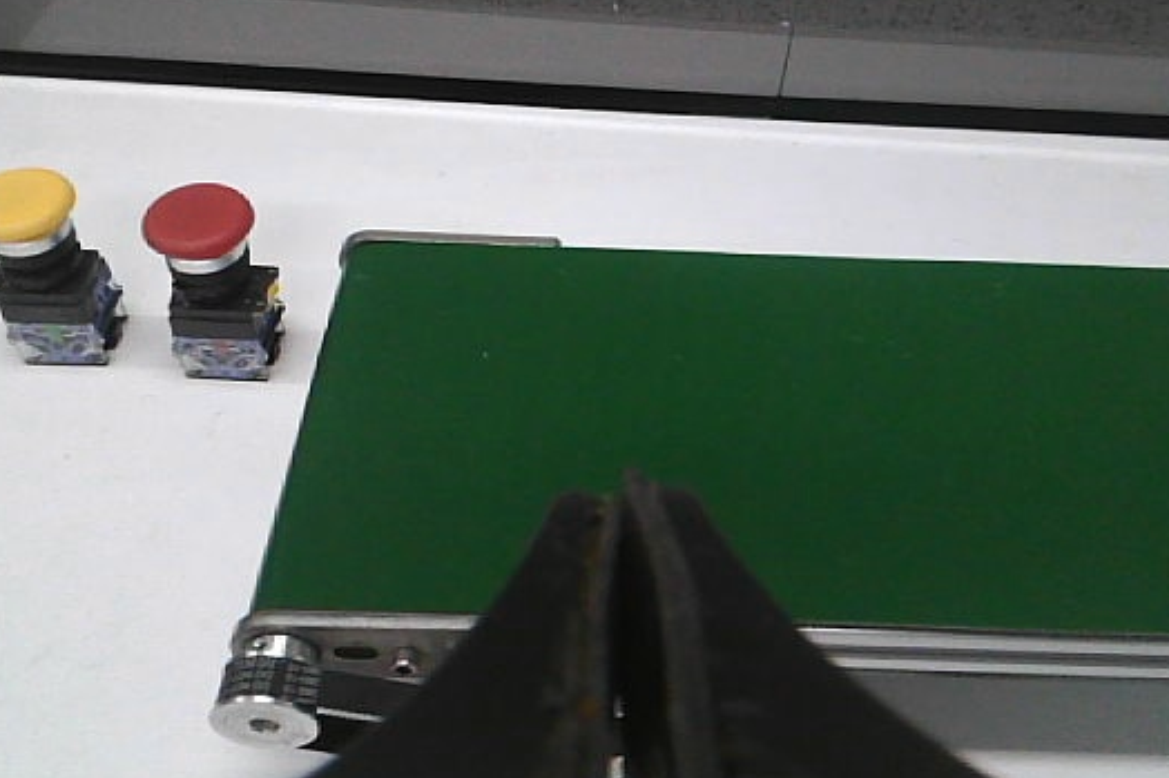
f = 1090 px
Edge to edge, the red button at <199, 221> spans 38 mm.
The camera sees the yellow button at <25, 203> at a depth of 399 mm.
